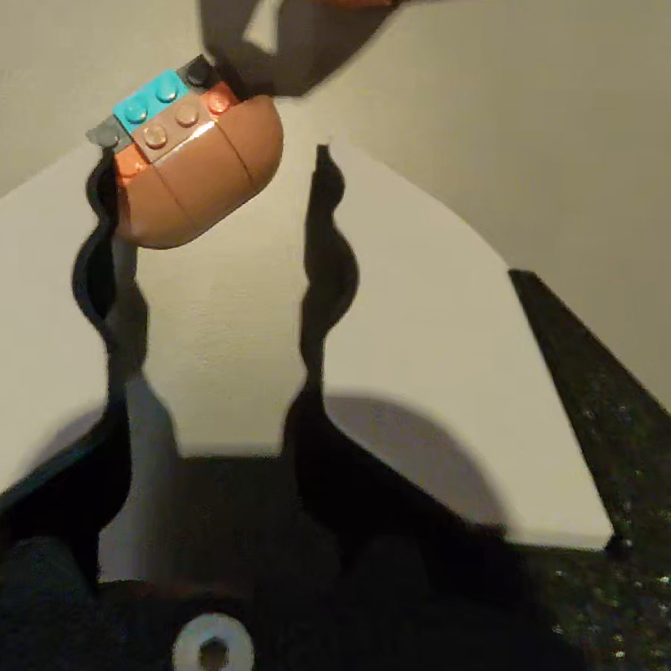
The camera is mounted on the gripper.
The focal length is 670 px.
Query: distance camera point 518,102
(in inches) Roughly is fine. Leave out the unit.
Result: 6
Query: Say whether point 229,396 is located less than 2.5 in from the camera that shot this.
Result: Nope.
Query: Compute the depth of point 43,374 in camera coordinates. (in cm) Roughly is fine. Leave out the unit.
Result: 8
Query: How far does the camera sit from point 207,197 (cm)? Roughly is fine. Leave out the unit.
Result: 14
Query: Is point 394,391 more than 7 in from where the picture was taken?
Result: Nope.
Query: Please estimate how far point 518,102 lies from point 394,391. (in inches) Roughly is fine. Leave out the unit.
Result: 4
